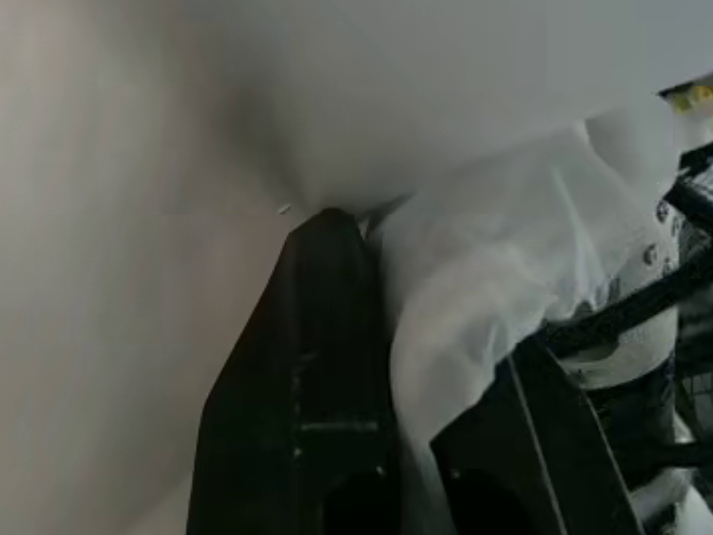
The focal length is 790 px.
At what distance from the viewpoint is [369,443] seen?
6.2 cm

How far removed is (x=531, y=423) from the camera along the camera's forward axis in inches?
2.52

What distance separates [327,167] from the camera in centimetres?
8.2

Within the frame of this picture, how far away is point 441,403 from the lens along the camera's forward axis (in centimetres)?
6.5

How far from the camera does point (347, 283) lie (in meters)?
0.071

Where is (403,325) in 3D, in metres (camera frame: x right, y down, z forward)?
(0.004, 0.005, 0.069)

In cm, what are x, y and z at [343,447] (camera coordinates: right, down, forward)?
(-0.1, 1.4, 6.1)

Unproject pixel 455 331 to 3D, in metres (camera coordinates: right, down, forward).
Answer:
(0.008, 0.005, 0.068)

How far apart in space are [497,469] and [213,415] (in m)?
0.023

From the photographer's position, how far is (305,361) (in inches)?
2.61

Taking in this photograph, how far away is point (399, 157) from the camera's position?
3.15 inches

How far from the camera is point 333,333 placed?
0.224ft

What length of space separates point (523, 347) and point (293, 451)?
0.071 feet

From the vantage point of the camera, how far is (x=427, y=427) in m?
0.065
